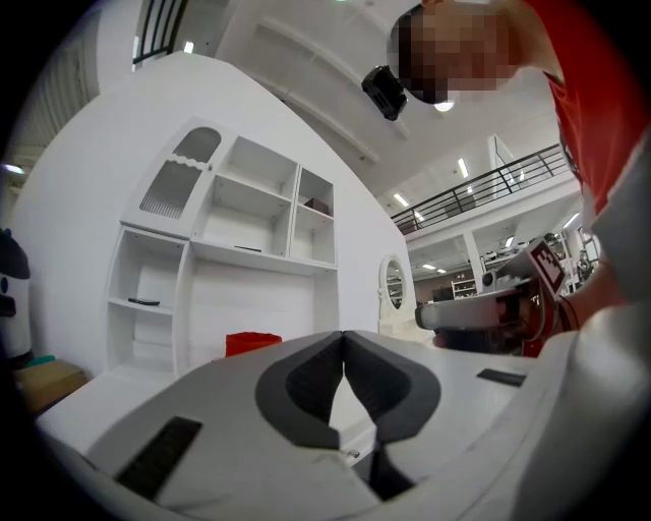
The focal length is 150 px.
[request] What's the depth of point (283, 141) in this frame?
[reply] 1088 millimeters.
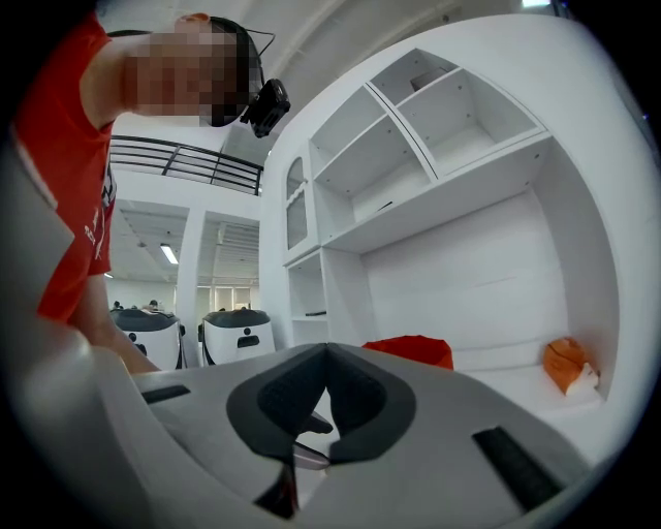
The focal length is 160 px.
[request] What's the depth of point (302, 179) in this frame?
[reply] 657 millimeters.
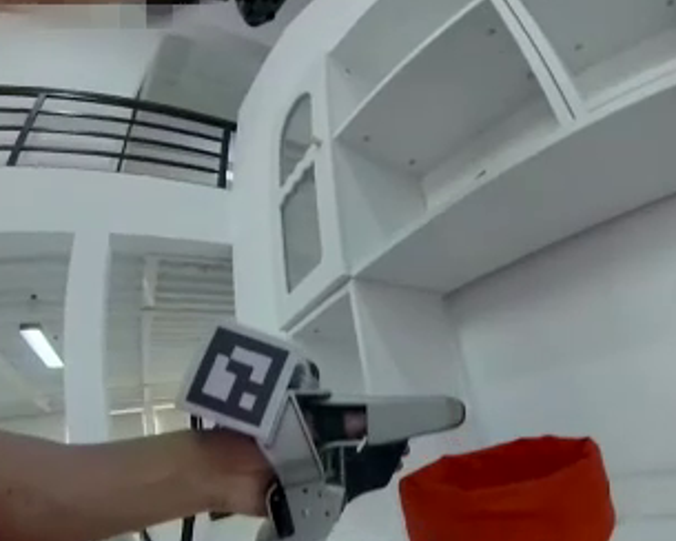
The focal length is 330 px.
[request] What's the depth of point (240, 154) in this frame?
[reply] 2444 millimeters.
